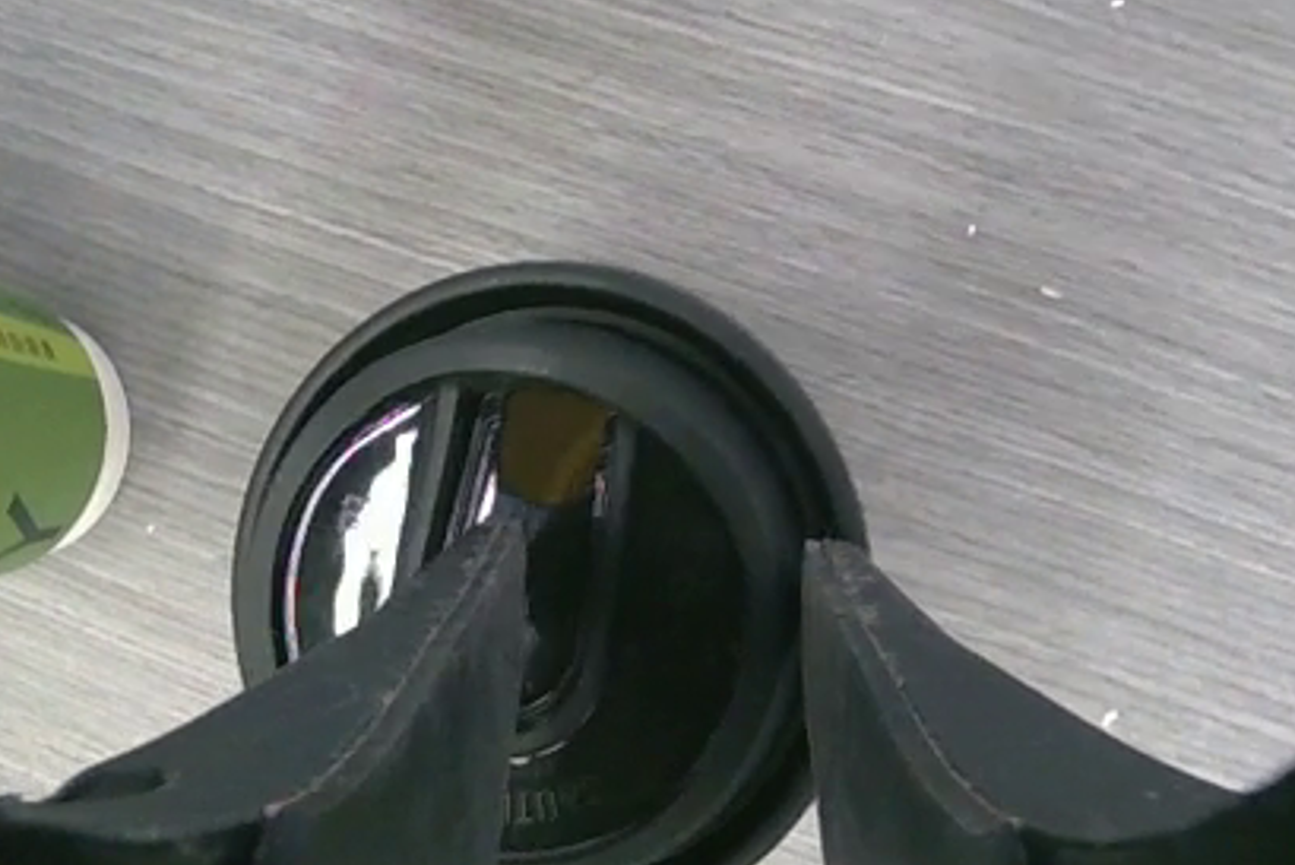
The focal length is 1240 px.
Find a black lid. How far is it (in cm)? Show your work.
Location: (688, 391)
Edges: (334, 350), (801, 805)
Apparent span = √((801 − 334)² + (805 − 350)²) = 652 px
Real span ≈ 8.7 cm
Distance from the camera = focal length × real span ÷ apparent span = 1240 × 8.7 ÷ 652 = 16.5 cm
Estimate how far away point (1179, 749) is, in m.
0.259
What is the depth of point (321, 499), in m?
0.160
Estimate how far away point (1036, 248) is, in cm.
26.6
